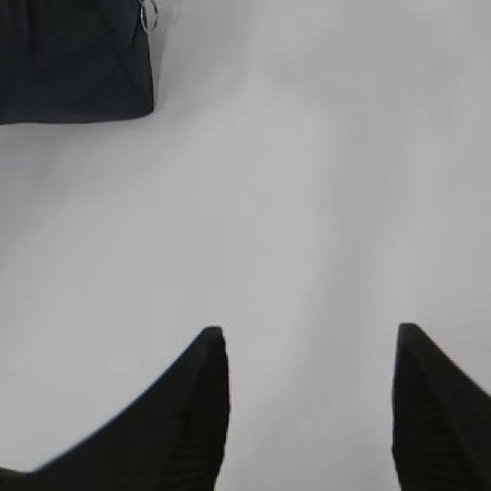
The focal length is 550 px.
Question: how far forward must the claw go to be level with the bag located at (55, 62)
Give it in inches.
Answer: Roughly 13.0 inches.

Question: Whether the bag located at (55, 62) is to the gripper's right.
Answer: No.

